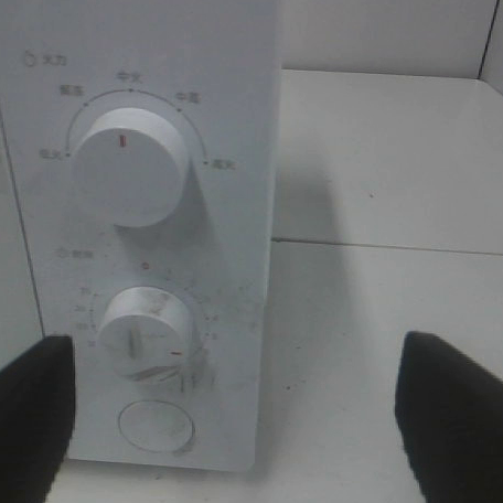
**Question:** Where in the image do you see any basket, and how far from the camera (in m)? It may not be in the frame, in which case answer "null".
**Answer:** null

